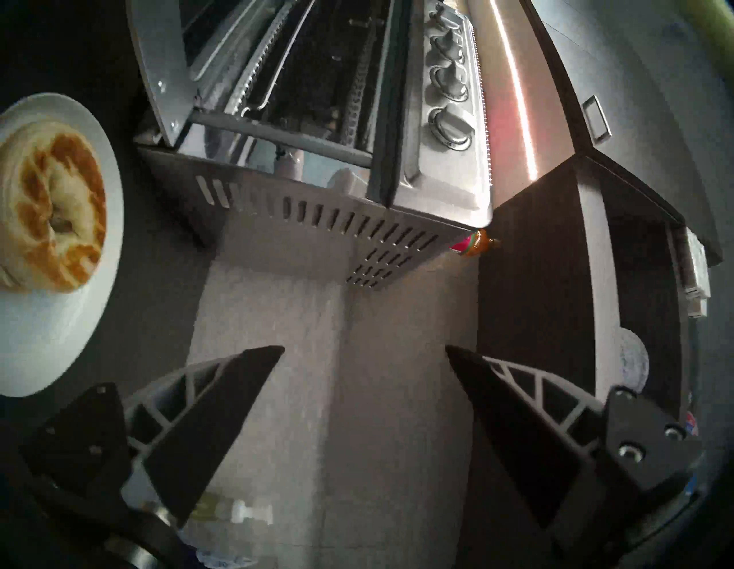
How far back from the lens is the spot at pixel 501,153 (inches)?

29.6 inches

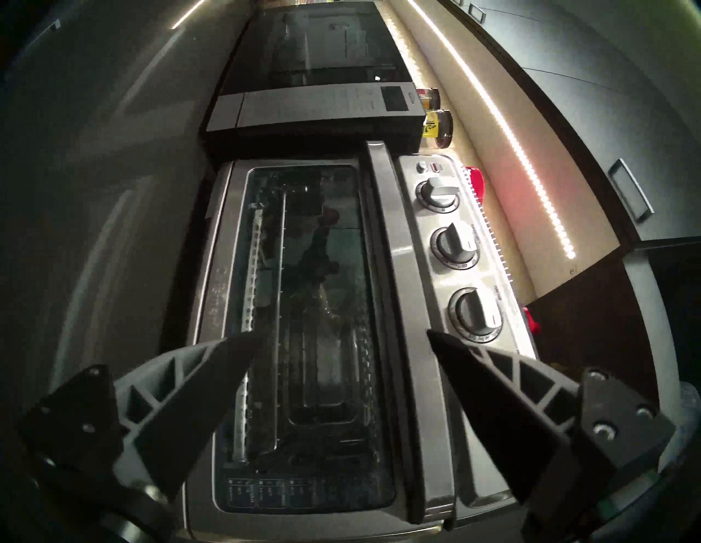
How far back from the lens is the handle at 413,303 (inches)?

7.1 inches

